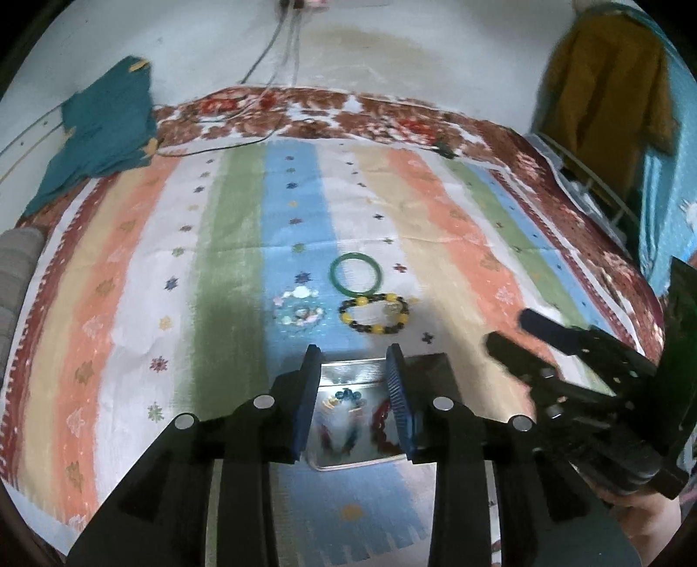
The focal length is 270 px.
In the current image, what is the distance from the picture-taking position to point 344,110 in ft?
2.49

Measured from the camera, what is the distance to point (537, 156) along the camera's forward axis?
89.3cm

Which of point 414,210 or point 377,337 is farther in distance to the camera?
point 414,210

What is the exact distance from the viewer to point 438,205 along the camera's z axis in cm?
53.7

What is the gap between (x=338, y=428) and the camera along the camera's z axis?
239 millimetres

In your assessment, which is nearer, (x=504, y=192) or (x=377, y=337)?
(x=377, y=337)

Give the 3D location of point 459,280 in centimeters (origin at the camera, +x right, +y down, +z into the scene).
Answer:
(17.0, -1.1, 40.5)

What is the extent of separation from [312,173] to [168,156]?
398 mm

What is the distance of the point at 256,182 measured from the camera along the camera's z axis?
0.47 meters

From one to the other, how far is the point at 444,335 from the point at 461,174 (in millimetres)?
560

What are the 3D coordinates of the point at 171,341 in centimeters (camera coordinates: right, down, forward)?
(-21.4, 6.3, 25.8)

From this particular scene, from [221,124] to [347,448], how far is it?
0.85 metres

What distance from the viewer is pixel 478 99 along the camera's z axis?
0.86m

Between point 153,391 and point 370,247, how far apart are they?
35.7 centimetres

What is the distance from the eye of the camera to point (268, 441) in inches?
2.54

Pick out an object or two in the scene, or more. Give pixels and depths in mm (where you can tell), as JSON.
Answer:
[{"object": "metal tray", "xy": [349, 371], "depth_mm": 246}, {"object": "green bangle", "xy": [356, 274]}, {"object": "yellow-and-dark bead bracelet", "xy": [373, 313]}, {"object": "striped cloth", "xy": [436, 210], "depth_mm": 521}]

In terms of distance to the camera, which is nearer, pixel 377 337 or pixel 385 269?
pixel 377 337

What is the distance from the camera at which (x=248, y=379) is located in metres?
0.26
